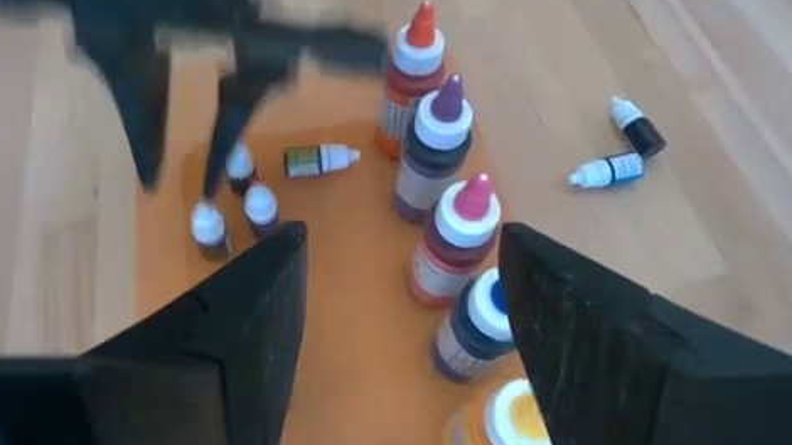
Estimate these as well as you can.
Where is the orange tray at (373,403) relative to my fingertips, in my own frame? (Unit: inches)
left by 0.2, down by 6.5, forward by 5.0
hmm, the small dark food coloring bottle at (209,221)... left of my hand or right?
left
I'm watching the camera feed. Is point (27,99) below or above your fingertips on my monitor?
above
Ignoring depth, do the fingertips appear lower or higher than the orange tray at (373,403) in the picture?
higher
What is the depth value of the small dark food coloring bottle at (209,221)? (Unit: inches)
11.7
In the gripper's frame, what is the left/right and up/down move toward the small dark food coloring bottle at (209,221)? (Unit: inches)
left by 3.7, down by 3.1
